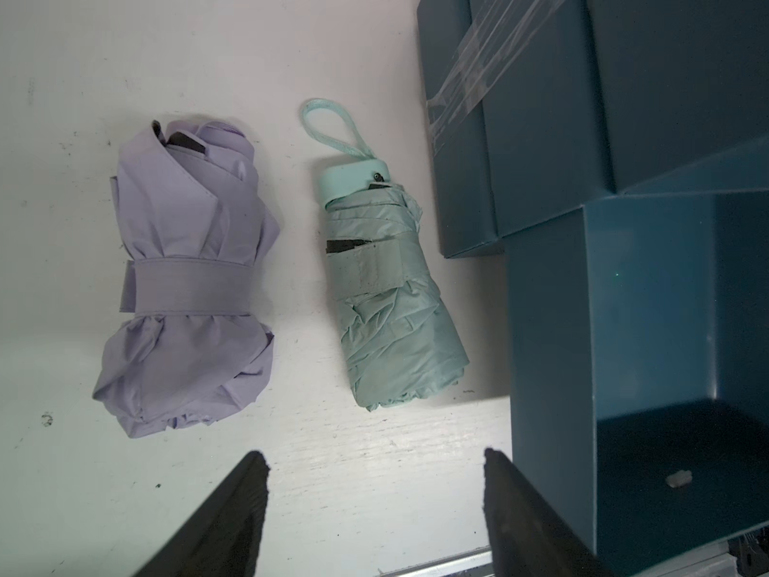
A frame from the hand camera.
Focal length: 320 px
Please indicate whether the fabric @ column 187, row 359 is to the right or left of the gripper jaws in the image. left
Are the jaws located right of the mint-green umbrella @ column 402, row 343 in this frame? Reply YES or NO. NO
